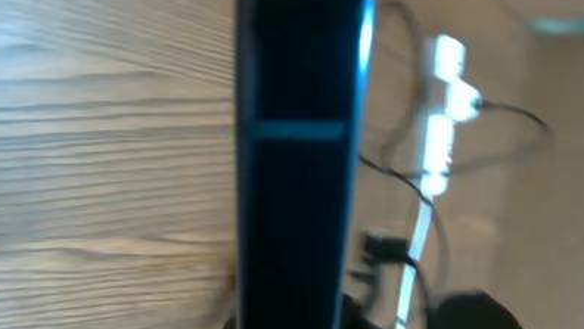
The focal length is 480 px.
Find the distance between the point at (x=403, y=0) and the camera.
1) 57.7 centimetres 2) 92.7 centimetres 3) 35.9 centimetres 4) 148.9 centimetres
1
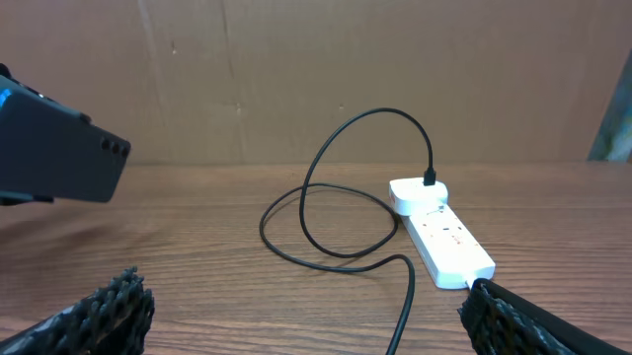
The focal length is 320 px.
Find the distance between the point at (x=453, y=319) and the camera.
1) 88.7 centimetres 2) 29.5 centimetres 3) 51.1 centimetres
2
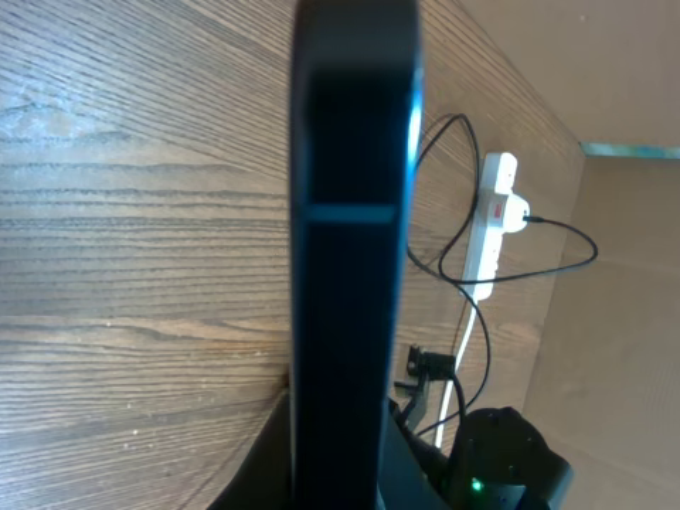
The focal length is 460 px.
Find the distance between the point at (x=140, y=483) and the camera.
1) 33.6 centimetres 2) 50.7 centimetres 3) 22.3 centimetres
1
